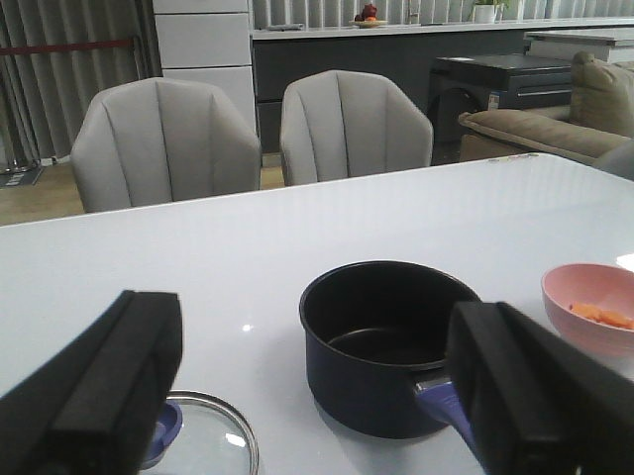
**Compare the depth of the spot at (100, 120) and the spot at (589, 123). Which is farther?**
the spot at (589, 123)

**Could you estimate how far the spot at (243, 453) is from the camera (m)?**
0.41 m

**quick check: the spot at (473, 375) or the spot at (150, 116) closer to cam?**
the spot at (473, 375)

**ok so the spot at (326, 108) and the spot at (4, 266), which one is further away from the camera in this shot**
the spot at (326, 108)

